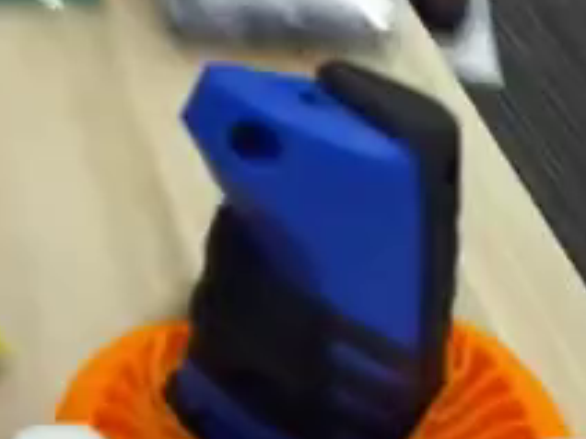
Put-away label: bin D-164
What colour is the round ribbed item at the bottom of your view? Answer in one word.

orange

The spot at (x=319, y=269) — depth?

16.5 centimetres

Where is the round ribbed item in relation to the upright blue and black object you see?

underneath it

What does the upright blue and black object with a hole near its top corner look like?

a phone case

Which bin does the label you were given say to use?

bin D-164

distance the spot at (x=319, y=269) and point (x=393, y=329)

1.6 centimetres

Looking at this photo, what's the depth of point (x=319, y=211)?

16.3 centimetres

